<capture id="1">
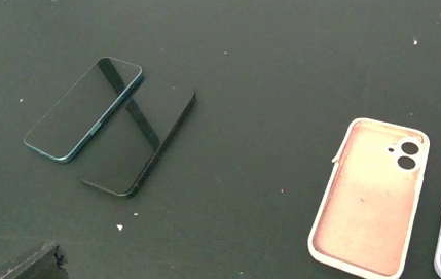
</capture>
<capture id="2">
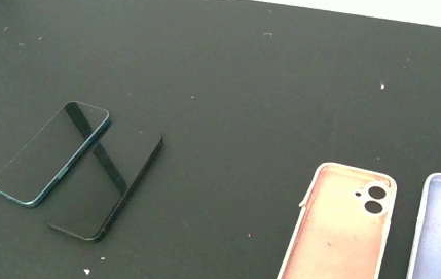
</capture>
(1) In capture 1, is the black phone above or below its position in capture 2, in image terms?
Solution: above
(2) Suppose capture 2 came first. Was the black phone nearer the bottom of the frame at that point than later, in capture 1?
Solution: yes
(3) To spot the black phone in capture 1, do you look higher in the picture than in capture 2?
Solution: yes
